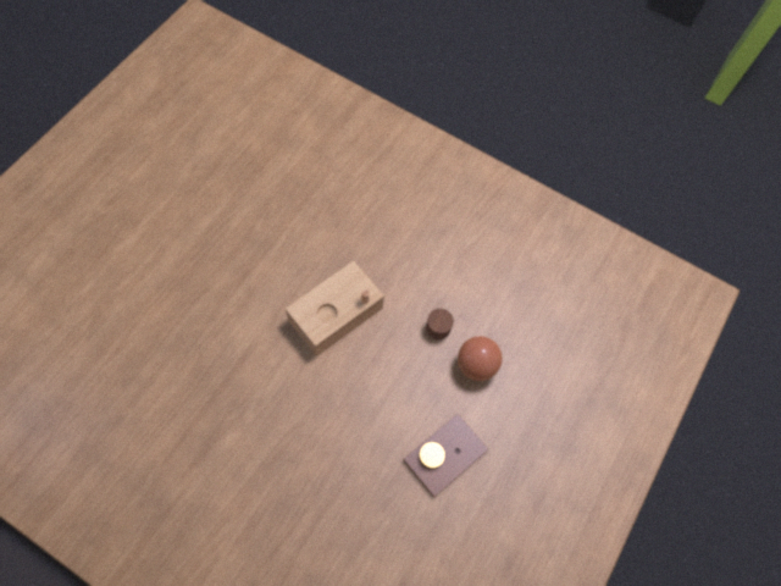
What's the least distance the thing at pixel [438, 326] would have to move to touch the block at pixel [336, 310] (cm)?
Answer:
7.2
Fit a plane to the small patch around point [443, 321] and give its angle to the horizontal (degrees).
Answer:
0
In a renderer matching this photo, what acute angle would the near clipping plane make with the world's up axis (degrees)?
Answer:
66
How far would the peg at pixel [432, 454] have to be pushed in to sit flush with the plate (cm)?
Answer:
1.3
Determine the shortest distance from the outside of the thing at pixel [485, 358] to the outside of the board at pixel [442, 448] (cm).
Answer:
5.5
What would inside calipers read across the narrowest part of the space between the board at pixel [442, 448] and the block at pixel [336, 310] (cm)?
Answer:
20.2
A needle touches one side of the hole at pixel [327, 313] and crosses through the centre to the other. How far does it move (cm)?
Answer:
3.2
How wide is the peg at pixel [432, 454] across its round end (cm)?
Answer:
3.4
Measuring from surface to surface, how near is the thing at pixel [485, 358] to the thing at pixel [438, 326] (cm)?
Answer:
3.0
